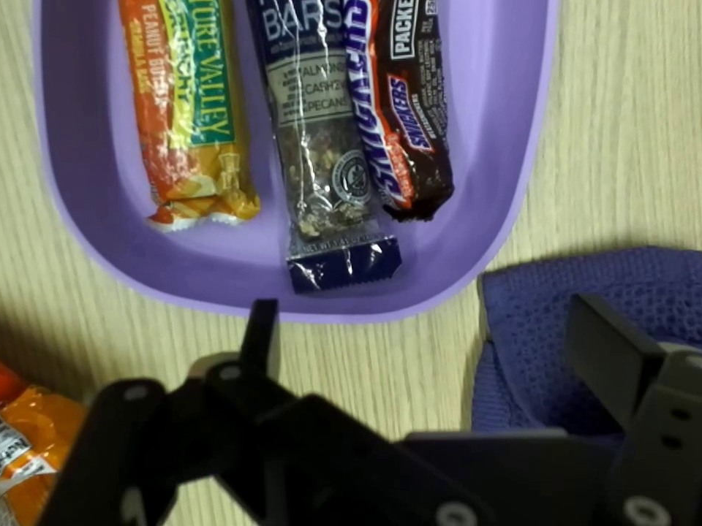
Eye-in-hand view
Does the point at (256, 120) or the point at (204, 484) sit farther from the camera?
the point at (204, 484)
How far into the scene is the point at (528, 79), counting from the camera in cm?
20.7 cm
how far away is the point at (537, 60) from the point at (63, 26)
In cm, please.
17.7 cm
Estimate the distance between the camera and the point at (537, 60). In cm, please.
20.2 cm
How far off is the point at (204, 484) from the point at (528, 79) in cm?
23.4 cm
